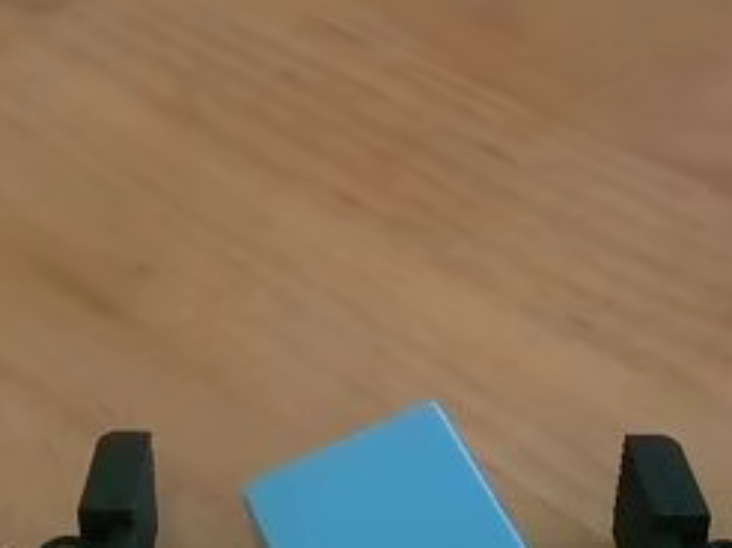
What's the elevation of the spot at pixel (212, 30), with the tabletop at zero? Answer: 0.0 cm
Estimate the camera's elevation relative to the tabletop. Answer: 17.5 cm
